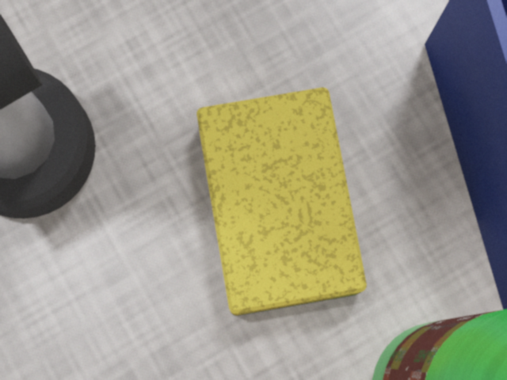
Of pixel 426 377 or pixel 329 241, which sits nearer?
pixel 426 377

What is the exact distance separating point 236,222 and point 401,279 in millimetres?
102

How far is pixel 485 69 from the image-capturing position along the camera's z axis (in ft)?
1.442

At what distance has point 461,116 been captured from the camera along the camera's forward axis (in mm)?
497

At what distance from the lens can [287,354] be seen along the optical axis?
1.653 ft

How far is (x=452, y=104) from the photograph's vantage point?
0.508 m

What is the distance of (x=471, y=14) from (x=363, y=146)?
112mm

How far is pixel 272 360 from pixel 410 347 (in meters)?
0.103

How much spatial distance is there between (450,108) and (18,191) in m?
0.243

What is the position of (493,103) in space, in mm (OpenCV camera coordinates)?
(116, -42, 439)

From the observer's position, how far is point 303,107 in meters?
0.495

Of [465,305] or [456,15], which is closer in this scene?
[456,15]

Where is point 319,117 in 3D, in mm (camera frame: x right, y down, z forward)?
(36, -39, 494)

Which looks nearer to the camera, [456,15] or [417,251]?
[456,15]

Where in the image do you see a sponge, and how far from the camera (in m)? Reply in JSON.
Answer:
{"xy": [280, 201], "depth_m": 0.485}

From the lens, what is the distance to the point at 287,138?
1.613ft

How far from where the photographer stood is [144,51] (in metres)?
0.534

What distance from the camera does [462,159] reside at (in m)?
0.516
